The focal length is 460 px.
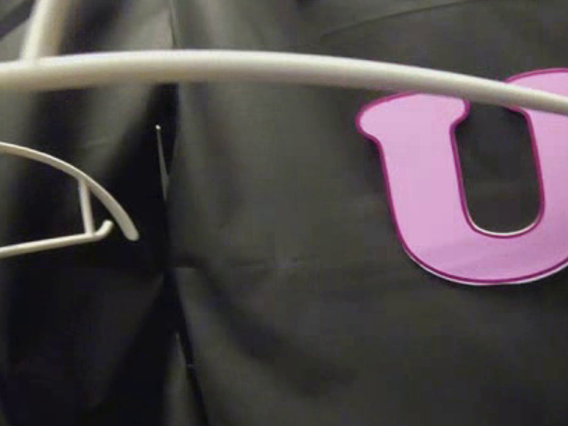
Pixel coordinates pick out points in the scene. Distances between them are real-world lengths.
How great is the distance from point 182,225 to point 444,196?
399mm

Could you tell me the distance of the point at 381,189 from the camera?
604 mm

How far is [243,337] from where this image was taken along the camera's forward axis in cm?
64.1

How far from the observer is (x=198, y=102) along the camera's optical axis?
69.6 centimetres

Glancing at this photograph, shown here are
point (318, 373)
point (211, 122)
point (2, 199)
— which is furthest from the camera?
point (211, 122)

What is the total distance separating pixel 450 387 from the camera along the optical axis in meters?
0.506

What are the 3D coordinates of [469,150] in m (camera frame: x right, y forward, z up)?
(0.242, 0.550, 0.100)

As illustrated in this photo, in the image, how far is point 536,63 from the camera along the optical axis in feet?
1.662

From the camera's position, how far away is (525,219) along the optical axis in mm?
502

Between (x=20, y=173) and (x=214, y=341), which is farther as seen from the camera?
(x=214, y=341)

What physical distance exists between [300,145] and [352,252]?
0.643 feet

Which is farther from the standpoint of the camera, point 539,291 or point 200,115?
point 200,115

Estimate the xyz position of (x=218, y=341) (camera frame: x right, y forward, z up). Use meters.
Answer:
(-0.106, 0.654, -0.220)

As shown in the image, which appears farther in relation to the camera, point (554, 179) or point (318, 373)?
point (318, 373)

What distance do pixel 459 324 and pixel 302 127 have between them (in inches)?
15.39

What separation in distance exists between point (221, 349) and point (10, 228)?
0.370 m

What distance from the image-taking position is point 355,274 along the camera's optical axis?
598mm

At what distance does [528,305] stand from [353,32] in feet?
1.734

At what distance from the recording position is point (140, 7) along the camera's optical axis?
0.643 meters

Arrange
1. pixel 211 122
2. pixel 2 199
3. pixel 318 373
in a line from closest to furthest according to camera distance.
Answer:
pixel 2 199 < pixel 318 373 < pixel 211 122

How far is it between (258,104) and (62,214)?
34.1 centimetres

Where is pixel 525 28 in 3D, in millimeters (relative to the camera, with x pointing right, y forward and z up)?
(325, 521, 314)

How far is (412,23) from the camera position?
610mm
